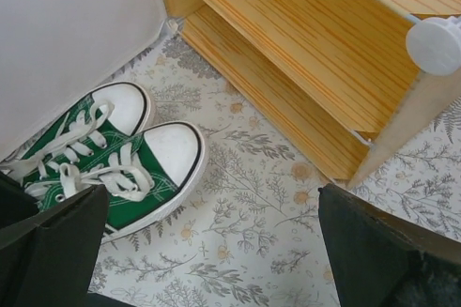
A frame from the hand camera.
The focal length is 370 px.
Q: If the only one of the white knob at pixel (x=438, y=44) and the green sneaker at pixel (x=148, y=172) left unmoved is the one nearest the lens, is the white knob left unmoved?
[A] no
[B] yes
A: B
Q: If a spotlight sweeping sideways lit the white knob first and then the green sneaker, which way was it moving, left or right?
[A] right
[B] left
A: B
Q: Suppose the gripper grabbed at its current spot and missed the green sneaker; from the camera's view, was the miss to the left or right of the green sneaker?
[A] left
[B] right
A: B
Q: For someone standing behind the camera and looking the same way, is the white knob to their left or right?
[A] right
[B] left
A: A
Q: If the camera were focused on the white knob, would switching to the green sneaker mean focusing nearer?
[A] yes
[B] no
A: B
